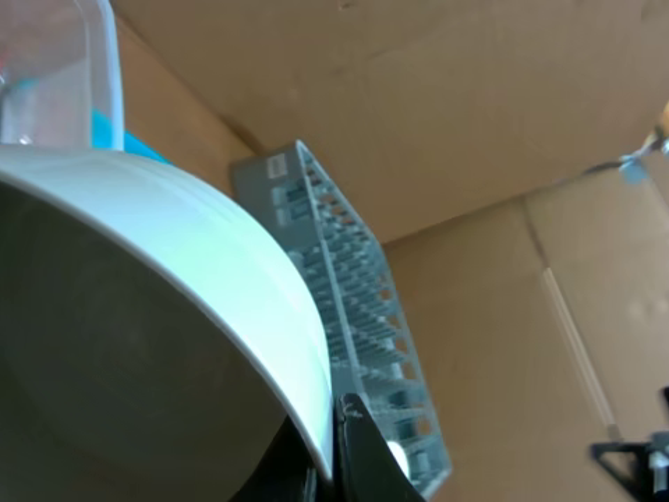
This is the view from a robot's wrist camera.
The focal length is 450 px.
Query: What's the range from the camera to the spot at (67, 67)? A rough figure will do. Spell it out.
Result: twenty-five centimetres
Query: How far away from the viewer does the spot at (131, 62) sit? A rough figure will do. Spell it out.
Result: forty-seven centimetres
Query: Which is the closer of the two, the spot at (414, 405) or the spot at (501, 294)?
Result: the spot at (414, 405)
Query: Does the spot at (239, 232) or the spot at (163, 412) sit farther from the camera?
Result: the spot at (163, 412)
Query: how far away is the spot at (641, 299) from the camera in this shot
A rough figure will do. Spell it out.
Result: one hundred four centimetres
